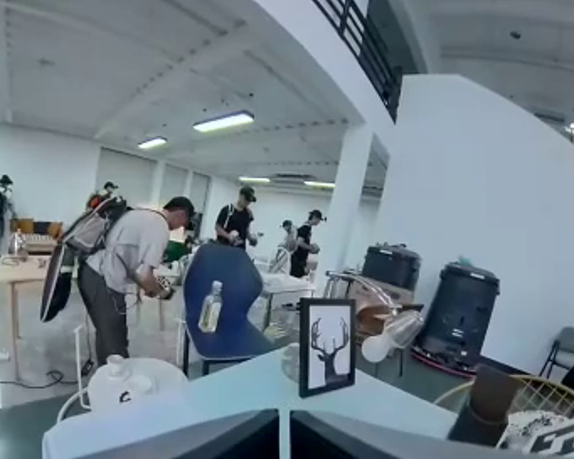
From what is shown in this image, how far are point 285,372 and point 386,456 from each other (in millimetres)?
506

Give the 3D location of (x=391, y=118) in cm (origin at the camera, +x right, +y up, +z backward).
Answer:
(131.7, 146.2, -313.7)

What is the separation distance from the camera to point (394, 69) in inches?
136.61

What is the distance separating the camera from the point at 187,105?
3.351m

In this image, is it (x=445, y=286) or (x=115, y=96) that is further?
(x=115, y=96)

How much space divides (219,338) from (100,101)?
13.274ft

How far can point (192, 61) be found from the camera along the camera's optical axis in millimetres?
2275

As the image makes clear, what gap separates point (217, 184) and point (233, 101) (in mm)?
2036

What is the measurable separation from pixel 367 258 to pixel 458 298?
980 mm

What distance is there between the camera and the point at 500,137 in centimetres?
243.0

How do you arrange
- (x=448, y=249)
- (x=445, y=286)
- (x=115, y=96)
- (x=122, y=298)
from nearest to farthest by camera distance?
(x=122, y=298) < (x=445, y=286) < (x=448, y=249) < (x=115, y=96)

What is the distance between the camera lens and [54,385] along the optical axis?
105.3 centimetres

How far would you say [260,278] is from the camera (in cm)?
131.8

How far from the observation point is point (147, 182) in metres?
4.733

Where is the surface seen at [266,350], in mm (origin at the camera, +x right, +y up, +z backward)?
(-88, -523, -1014)

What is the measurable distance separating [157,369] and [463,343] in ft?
8.152

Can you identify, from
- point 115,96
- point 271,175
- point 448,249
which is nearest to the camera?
point 448,249

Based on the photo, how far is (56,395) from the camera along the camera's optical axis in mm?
971

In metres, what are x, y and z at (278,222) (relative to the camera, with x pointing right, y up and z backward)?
(-0.164, 0.136, -5.027)

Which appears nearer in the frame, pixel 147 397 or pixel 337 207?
pixel 147 397

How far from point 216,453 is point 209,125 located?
3753mm

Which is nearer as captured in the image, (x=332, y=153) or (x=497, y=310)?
(x=497, y=310)

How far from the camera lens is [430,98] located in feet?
9.712
